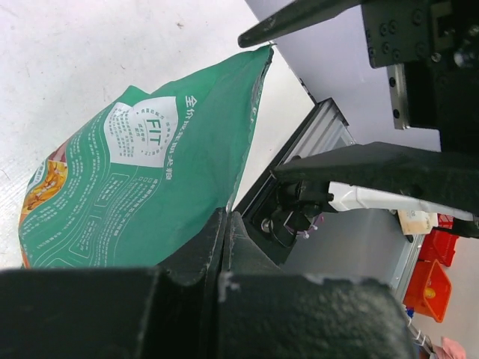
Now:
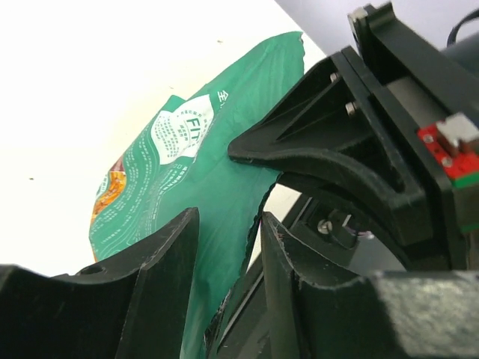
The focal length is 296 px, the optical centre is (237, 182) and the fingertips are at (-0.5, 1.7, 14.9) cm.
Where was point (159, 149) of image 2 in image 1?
[111, 146]
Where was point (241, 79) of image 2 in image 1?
[213, 89]
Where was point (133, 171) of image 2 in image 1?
[77, 164]
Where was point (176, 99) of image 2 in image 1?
[136, 91]
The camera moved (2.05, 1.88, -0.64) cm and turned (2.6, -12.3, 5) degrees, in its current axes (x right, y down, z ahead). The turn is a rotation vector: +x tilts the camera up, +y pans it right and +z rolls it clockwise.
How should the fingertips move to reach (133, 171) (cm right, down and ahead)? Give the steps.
In image 1: (77, 164)
Lens distortion: small
With the camera's turn undone = (77, 164) rotated by (-2.6, 12.3, -5) degrees = (151, 189)
Parallax in x = 151 - 133 = 18 px
Pixels from centre = 151 - 237 = -86 px
Depth = (focal length × move right - pixels from centre × move ahead) / parallax = (296 × 2.05 - (-86) × (-0.64)) / 18 = (606.8 - 55.04) / 18 = 551.76 / 18 = 30.7 cm
Right of the camera = (x - centre x) × depth / focal length = (133 - 237) × 30.7 / 296 = -10.8 cm
Down from the camera = (y - centre y) × depth / focal length = (171 - 182) × 30.7 / 296 = -1.1 cm
From the fingertips = (right, down, depth) - fingertips = (-10.8, -1.1, 30.7) - (-0.5, 1.7, 14.9) = (-10.3, -2.8, 15.8) cm
Between the fingers? no
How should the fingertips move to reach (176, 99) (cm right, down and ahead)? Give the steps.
In image 1: (136, 91)
Lens distortion: small
With the camera's turn undone = (136, 91) rotated by (-2.6, 12.3, -5) degrees = (197, 116)
Parallax in x = 197 - 176 = 21 px
Pixels from centre = 197 - 237 = -40 px
Depth = (focal length × move right - pixels from centre × move ahead) / parallax = (296 × 2.05 - (-40) × (-0.64)) / 21 = (606.8 - 25.6) / 21 = 581.2 / 21 = 27.7 cm
Right of the camera ≈ -5.8 cm
Down from the camera ≈ -7.9 cm
From the fingertips = (right, down, depth) - fingertips = (-5.8, -7.9, 27.7) - (-0.5, 1.7, 14.9) = (-5.3, -9.6, 12.8) cm
Between the fingers? no
